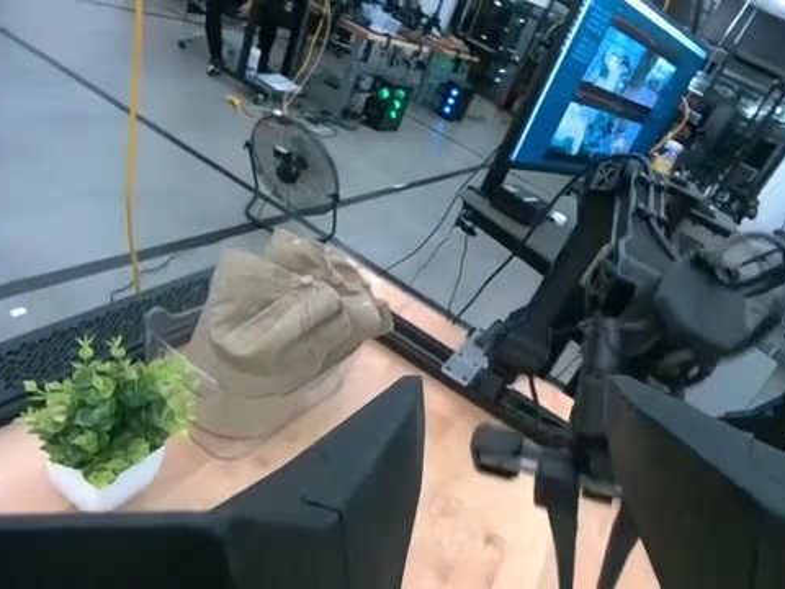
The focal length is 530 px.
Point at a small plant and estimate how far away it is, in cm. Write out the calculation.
Position in the image: (103, 416)
Opposite edges: (78, 354), (149, 454)
Size in the image = sqrt((149 - 78)^2 + (454 - 354)^2) = 123 px
Real size ≈ 9.9 cm
Depth = focal length * real size / size in the image = 530 * 9.9 / 123 = 42.7 cm
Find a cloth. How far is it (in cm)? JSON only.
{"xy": [293, 311], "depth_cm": 59.1}
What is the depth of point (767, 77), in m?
4.562
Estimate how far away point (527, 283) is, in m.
3.605
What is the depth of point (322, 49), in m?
4.687
